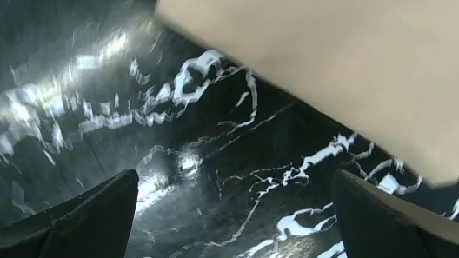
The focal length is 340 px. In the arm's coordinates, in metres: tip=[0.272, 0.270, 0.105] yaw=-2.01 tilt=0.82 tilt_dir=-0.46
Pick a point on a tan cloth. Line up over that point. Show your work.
Tan cloth: at (379, 22)
Spot straight below the gripper: (231, 155)
Offset right in the image ≈ 0.097 m
Offset up in the image ≈ 0.089 m
Image right, in the arm's axes = (cos(yaw), sin(yaw)) = (cos(-2.01), sin(-2.01)) = (-0.425, -0.905)
Image up, in the arm's axes = (-sin(yaw), cos(yaw)) = (0.905, -0.425)
Move = offset right · image right + offset up · image up = 0.097 · (-0.425, -0.905) + 0.089 · (0.905, -0.425) = (0.039, -0.126) m
New position = tip + move = (0.272, 0.270) + (0.039, -0.126) = (0.311, 0.144) m
Distance to move = √(0.039² + (-0.126)²) = 0.132 m
Lined up already (within 0.02 m)? 0.132 ≥ 0.02, so no
